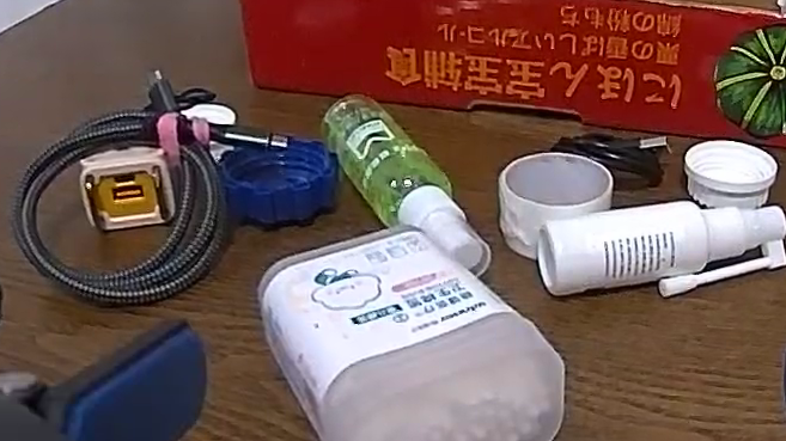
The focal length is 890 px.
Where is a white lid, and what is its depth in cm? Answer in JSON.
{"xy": [731, 172], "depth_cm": 38.5}
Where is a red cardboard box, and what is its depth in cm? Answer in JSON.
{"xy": [552, 65], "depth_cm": 45.3}
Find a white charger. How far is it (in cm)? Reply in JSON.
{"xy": [127, 214], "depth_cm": 36.6}
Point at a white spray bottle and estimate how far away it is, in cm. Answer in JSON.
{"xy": [659, 244], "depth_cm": 32.4}
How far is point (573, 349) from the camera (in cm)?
30.1
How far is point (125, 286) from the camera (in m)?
0.32
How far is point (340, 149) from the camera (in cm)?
39.2
